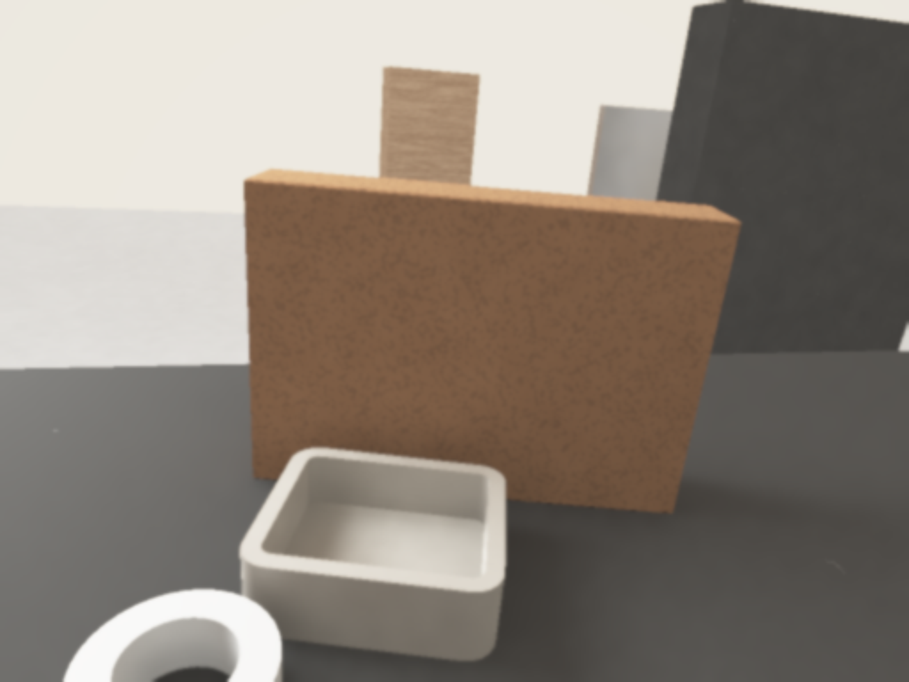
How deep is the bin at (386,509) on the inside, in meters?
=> ~0.021 m.
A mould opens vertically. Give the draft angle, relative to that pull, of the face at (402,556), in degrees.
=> ~90 deg.
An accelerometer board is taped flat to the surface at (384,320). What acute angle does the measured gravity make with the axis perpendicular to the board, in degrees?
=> ~90 deg.
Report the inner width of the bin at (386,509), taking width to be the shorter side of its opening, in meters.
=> ~0.059 m.
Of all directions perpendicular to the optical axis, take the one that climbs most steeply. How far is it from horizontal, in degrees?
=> ~69 deg.
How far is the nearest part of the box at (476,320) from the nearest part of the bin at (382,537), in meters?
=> ~0.015 m.
